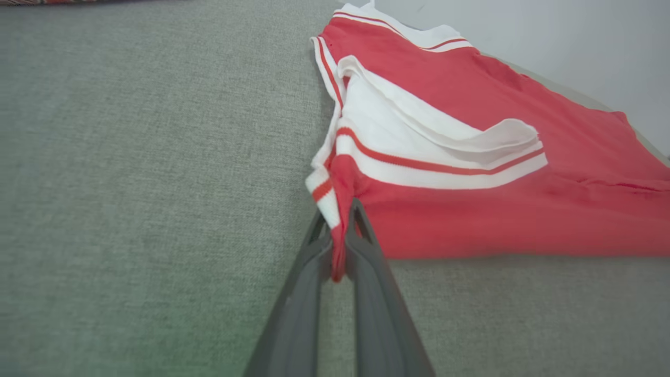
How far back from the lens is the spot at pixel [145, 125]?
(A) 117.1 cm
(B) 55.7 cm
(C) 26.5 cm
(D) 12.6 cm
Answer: D
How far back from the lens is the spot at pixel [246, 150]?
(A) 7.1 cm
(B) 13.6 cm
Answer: B
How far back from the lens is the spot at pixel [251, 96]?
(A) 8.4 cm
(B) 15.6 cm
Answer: B
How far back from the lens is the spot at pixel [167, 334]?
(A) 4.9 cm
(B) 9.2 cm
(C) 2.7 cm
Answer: B
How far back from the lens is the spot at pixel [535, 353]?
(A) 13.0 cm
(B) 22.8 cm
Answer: A
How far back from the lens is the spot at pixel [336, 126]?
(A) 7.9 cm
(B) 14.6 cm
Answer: B
